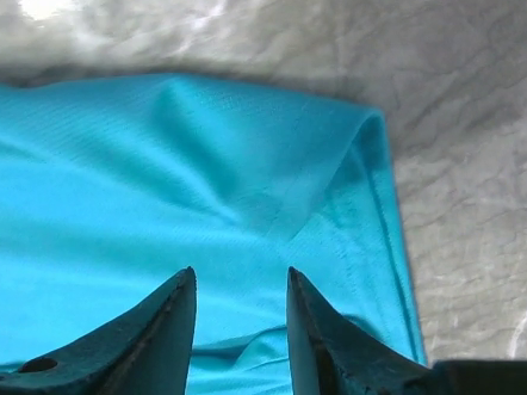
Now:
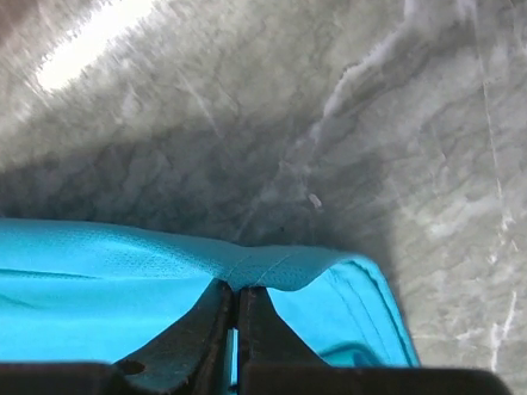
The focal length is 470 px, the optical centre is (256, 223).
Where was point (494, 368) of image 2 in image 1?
out of view
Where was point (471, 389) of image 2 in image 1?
on the gripper
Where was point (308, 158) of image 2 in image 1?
out of view
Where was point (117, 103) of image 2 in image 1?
out of view
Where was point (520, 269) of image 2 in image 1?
out of view
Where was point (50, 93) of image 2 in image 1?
out of view
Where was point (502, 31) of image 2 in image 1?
out of view
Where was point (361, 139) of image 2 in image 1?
out of view
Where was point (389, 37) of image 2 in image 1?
out of view
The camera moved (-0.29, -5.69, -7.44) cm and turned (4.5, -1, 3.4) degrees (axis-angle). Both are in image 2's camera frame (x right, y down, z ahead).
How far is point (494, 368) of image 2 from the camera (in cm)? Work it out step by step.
Same point in image 1: out of view, so can't triangulate
Depth ≈ 24.1 cm
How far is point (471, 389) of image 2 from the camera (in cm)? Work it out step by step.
Same point in image 1: it moves with the camera, so can't triangulate
Depth ≈ 3.3 cm
